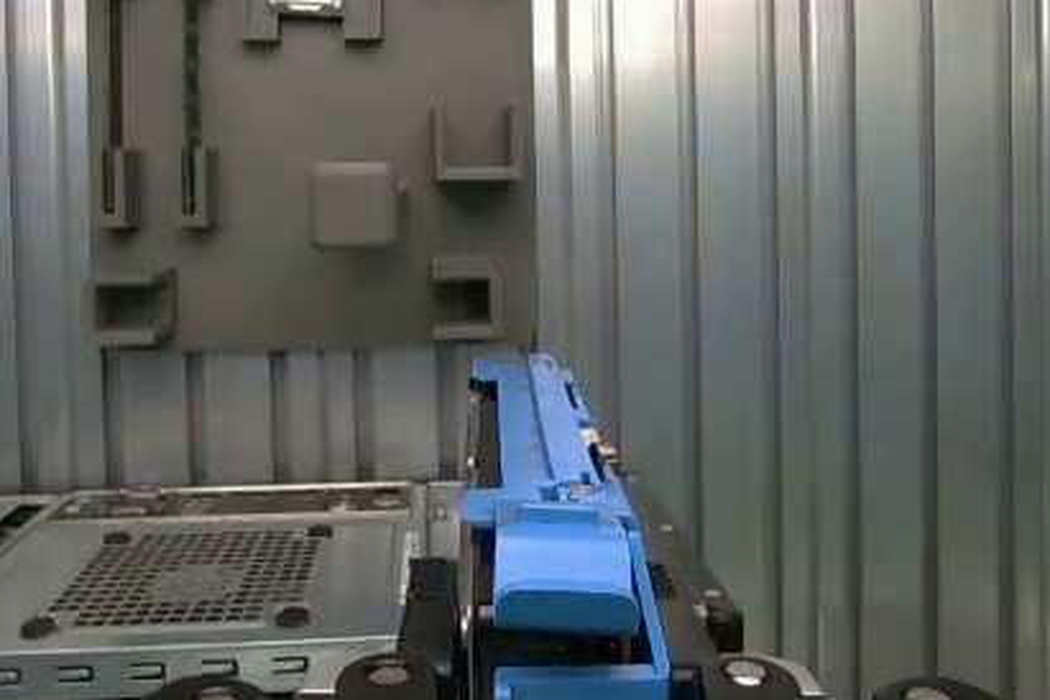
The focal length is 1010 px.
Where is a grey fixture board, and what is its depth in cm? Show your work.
Position in the image: (315, 49)
Edge pixels: (90, 117), (530, 117)
Span in the image = 530 - 90 = 440 px
Real span ≈ 20.1 cm
Distance from the camera = focal length × real span / span in the image = 1010 × 20.1 / 440 = 46.1 cm
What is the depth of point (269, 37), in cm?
45.9
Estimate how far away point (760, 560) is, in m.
0.493
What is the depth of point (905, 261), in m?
0.494
